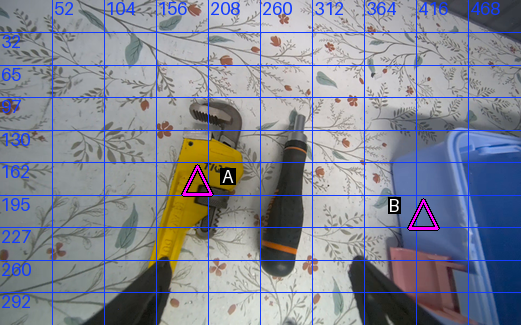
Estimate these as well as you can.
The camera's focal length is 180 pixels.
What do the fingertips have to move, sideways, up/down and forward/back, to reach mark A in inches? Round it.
Shift 2 inches left, 0 inches up and 3 inches forward.
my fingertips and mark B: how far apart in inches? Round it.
That's about 8 inches.
